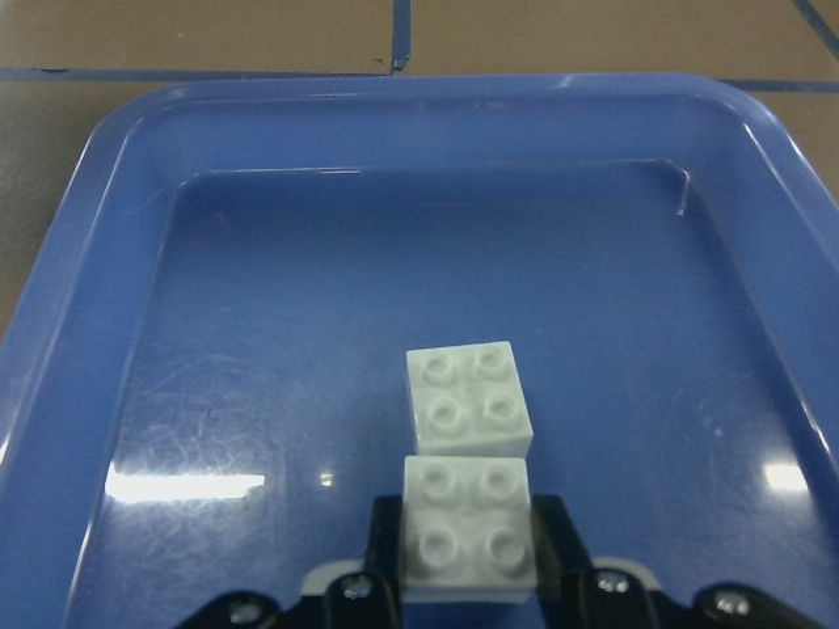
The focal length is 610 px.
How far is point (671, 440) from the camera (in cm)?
18.9
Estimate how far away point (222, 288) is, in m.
0.224
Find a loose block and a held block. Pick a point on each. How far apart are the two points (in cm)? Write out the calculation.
Loose block: pixel (467, 397), depth ≈ 17.3 cm
Held block: pixel (467, 523), depth ≈ 15.0 cm
Difference across the image ≈ 2.8 cm
Depth difference = 17.3 - 15.0 = 2.3 cm
Total distance = √(difference across the image² + depth difference²) = √(2.8² + 2.3²) = 3.6 cm
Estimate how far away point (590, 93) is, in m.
0.252
